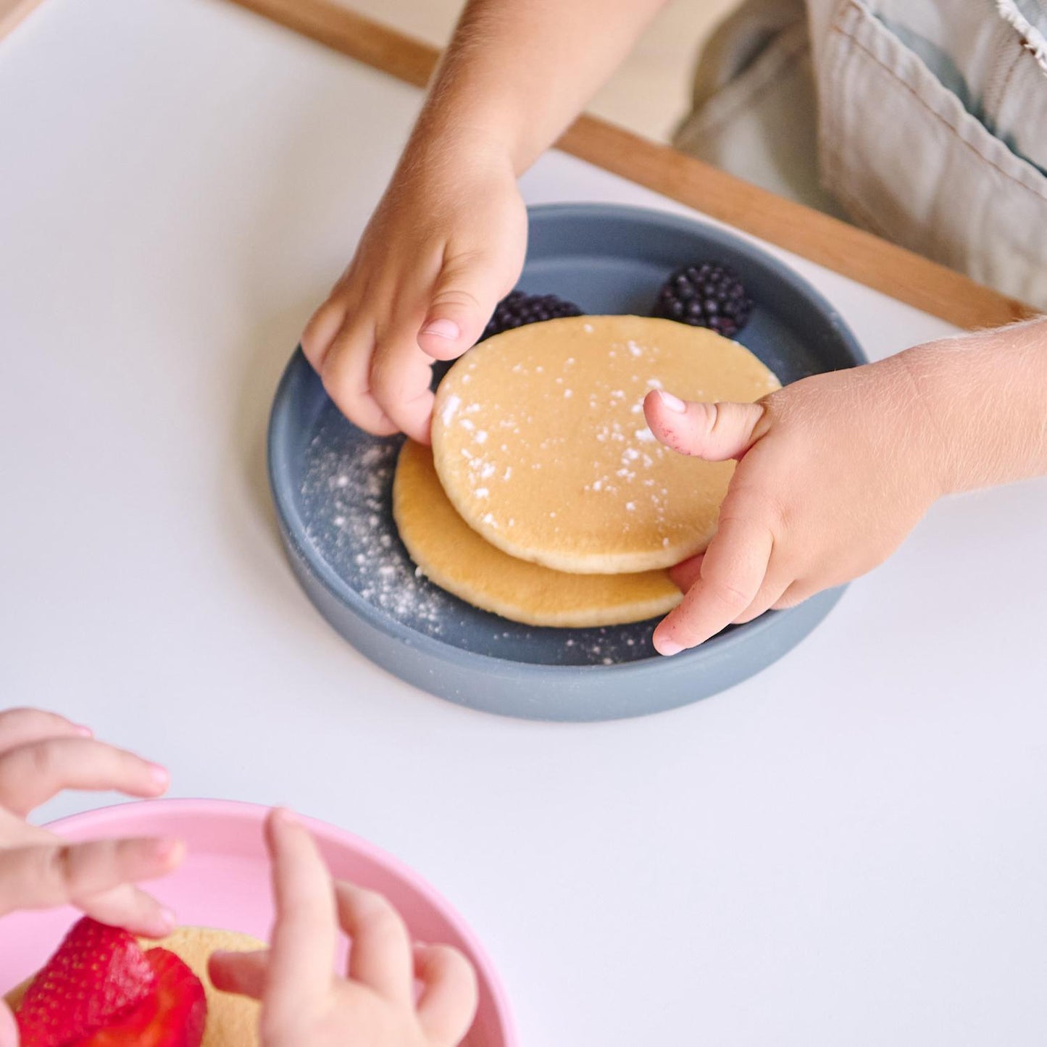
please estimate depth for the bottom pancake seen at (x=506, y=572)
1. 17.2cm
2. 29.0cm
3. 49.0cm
3
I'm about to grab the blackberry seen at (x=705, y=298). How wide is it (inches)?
0.8in
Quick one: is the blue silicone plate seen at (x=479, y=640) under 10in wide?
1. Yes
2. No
1
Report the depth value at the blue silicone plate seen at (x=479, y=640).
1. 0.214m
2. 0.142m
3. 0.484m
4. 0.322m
3
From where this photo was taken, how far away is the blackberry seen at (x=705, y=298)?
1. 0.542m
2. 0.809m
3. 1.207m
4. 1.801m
1
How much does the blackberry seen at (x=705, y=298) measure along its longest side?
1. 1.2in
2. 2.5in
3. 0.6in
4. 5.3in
1
